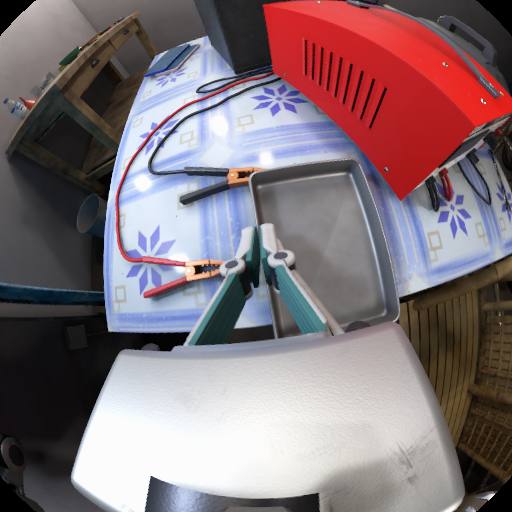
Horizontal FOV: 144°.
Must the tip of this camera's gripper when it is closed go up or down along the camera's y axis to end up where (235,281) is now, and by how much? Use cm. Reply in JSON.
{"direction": "down", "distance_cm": 2.4}

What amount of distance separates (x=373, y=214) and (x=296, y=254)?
0.089m

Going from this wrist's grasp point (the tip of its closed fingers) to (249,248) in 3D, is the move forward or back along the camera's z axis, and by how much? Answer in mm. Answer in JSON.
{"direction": "back", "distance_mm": 29}

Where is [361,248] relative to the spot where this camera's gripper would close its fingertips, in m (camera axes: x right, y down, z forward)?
(0.104, 0.001, 0.016)

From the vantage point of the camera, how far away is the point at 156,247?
0.766 feet

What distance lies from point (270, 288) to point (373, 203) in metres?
0.129

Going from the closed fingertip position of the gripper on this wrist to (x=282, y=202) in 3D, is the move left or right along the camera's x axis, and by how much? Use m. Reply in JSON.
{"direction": "right", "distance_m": 0.024}

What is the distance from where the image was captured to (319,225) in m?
0.199

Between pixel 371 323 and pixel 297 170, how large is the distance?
16.9 centimetres

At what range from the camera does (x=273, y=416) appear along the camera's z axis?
0.034m

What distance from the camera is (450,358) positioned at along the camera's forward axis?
1.265ft

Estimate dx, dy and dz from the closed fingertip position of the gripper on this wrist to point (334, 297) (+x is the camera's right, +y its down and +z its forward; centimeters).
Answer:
(7.3, 4.9, 1.3)

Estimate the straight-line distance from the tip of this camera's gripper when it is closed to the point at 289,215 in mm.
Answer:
56

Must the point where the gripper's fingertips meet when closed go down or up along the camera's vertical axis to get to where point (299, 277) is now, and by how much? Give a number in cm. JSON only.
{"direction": "down", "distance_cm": 2.1}

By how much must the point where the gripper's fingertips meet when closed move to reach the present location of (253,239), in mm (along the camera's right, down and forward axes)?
(-6, -4, -16)

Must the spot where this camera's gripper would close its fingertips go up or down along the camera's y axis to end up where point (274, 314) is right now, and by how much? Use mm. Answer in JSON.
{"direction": "down", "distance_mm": 59}

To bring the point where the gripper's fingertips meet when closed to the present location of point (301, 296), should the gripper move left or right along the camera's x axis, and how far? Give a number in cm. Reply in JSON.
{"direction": "right", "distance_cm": 1.7}

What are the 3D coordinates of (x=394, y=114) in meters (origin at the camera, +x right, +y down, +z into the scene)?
(0.124, -0.127, 0.121)

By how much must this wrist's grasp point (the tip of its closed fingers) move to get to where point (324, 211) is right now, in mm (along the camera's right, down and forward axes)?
(68, -37, 28)

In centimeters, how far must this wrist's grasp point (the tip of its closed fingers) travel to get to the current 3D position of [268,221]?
4.5
